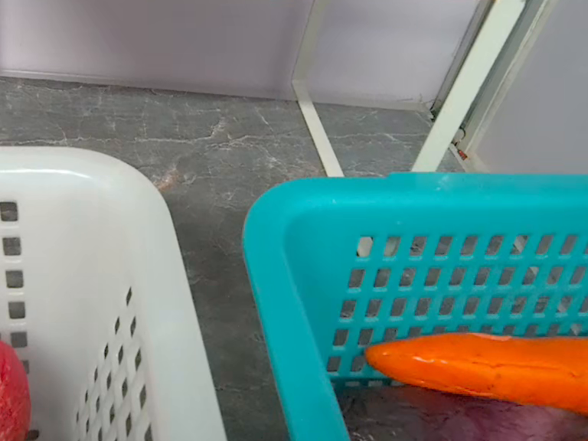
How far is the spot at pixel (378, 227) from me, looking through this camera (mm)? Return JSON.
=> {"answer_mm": 205}
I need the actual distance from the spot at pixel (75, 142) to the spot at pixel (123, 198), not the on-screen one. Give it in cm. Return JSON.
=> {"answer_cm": 20.8}
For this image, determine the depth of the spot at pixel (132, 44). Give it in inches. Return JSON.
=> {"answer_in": 16.2}
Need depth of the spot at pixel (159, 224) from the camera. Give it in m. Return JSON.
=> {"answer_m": 0.158}
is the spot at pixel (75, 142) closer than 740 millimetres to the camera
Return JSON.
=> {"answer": true}
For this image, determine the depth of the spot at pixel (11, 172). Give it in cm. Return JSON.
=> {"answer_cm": 15.9}
